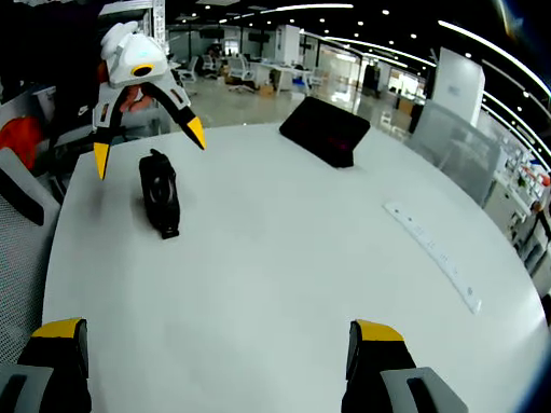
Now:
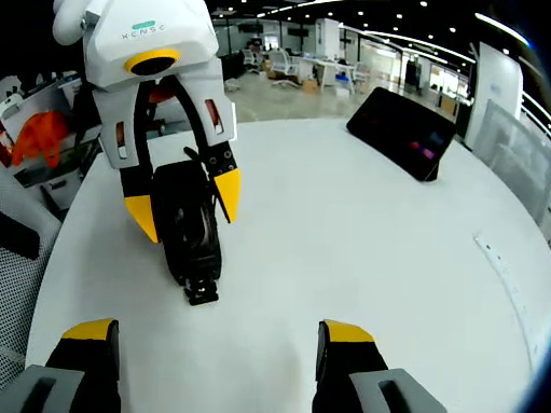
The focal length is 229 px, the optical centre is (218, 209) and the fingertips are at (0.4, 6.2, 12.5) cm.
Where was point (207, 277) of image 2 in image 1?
[174, 222]
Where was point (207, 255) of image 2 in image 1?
[172, 205]
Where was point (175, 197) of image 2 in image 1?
[153, 169]
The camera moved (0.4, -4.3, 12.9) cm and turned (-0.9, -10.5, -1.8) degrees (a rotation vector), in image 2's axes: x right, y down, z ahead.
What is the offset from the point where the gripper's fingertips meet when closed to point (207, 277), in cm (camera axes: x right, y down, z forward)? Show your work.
Match in image 1: (174, 222)
Lens distortion: small
With the camera's turn undone = (174, 222) rotated by (0.9, 10.5, 1.8) degrees = (216, 217)
Disparity in y = 217 - 277 = -60 px
Pixels from centre = 217 - 209 = 8 px
Depth = (focal length · move down - pixels from centre · move ahead) / disparity = (229 · (-4.3) - 8 · 12.9) / (-60) = (-984.7 - 103.2) / (-60) = -1087.9 / (-60) = 18.1 cm
Right of the camera ≈ -0.9 cm
Down from the camera ≈ 5.6 cm
From the fingertips = (right, down, depth) - fingertips = (-0.9, 5.6, 18.1) - (0.4, 6.2, 12.5) = (-1.3, -0.6, 5.6) cm
Between the fingers? no
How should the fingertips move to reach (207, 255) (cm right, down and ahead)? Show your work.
Match in image 1: (172, 205)
Lens distortion: small
With the camera's turn undone = (172, 205) rotated by (0.9, 10.5, 1.8) degrees = (215, 201)
Disparity in y = 201 - 255 = -54 px
Pixels from centre = 201 - 209 = -8 px
Depth = (focal length · move down - pixels from centre · move ahead) / disparity = (229 · (-4.3) - (-8) · 12.9) / (-54) = (-984.7 - (-103.2)) / (-54) = -881.5 / (-54) = 16.3 cm
Right of the camera = (x - centre x) · depth / focal length = (207 - 218) · 16.3 / 229 = -0.8 cm
Down from the camera = (y - centre y) · depth / focal length = (255 - 209) · 16.3 / 229 = 3.3 cm
From the fingertips = (right, down, depth) - fingertips = (-0.8, 3.3, 16.3) - (0.4, 6.2, 12.5) = (-1.2, -2.9, 3.8) cm
Between the fingers? no
